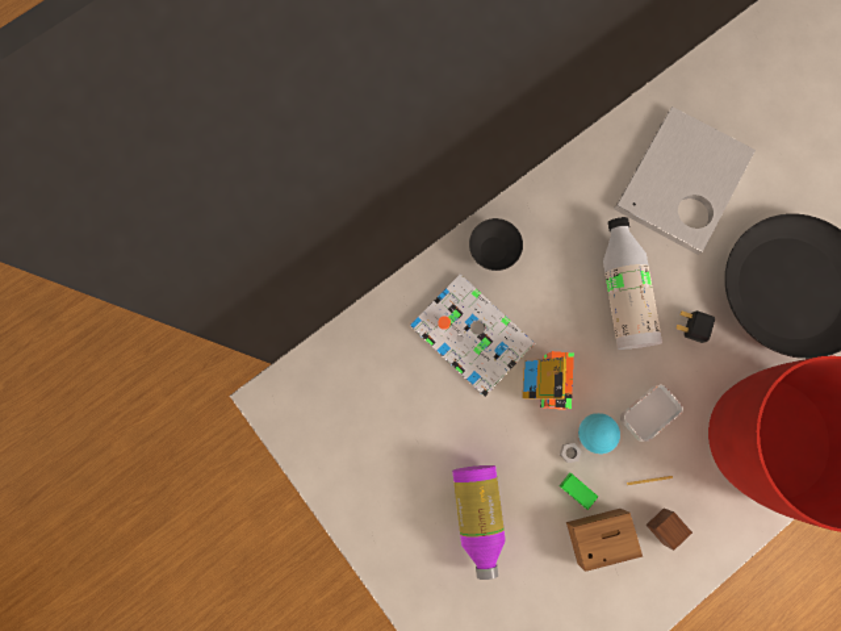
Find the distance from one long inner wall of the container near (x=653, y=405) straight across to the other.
approx. 4.8 cm

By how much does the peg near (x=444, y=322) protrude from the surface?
approx. 1.4 cm

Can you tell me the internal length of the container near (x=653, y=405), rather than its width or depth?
approx. 7.6 cm

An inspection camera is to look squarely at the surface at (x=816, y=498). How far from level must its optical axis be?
approx. 12°

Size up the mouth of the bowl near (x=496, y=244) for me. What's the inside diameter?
approx. 7.8 cm

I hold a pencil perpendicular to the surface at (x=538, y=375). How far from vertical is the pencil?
approx. 68°

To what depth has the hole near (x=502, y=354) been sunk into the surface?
approx. 0.6 cm

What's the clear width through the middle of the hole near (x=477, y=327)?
approx. 2.2 cm

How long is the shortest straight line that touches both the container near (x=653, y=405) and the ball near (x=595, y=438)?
approx. 1.8 cm

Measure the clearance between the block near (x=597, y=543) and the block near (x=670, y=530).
approx. 2.8 cm

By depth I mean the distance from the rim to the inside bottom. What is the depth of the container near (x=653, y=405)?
approx. 1.6 cm

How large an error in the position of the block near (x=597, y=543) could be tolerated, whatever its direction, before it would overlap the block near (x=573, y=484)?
approx. 1.1 cm

